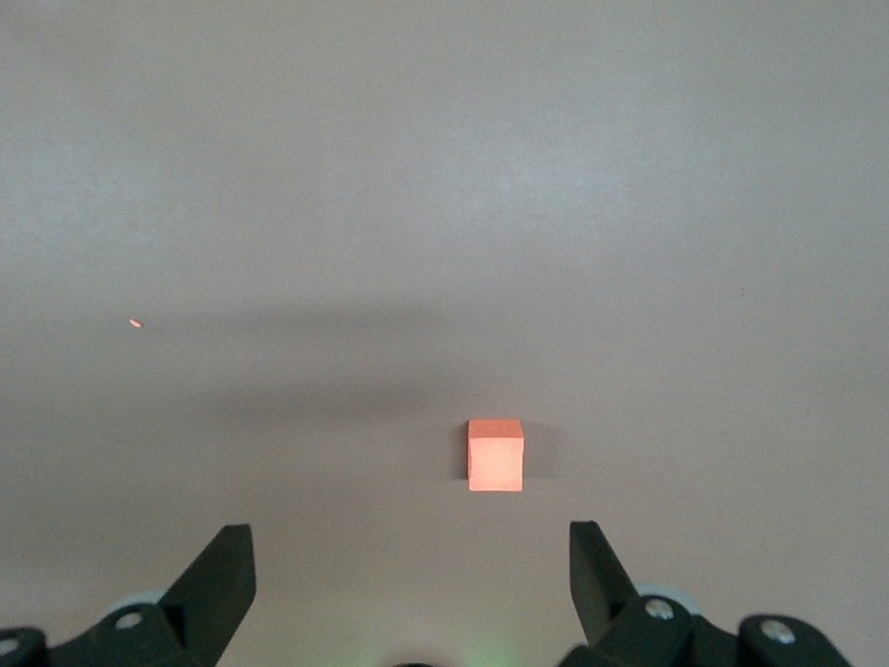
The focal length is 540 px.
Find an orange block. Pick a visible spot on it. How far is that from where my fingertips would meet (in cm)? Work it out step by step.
Where the fingertips would meet: pixel (412, 531), depth ≈ 16.4 cm
Orange block: pixel (495, 438), depth ≈ 58.8 cm
Ahead = object depth - fingertip depth = 58.8 - 16.4 = 42.4 cm
Right of the fingertips ≈ 6.2 cm
Down from the fingertips ≈ 5.3 cm
Distance = √(ahead² + right² + down²) = √(42.4² + 6.2² + 5.3²) = 43.2 cm
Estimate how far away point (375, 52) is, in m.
0.57
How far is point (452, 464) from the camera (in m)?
0.66
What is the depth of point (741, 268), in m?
0.60
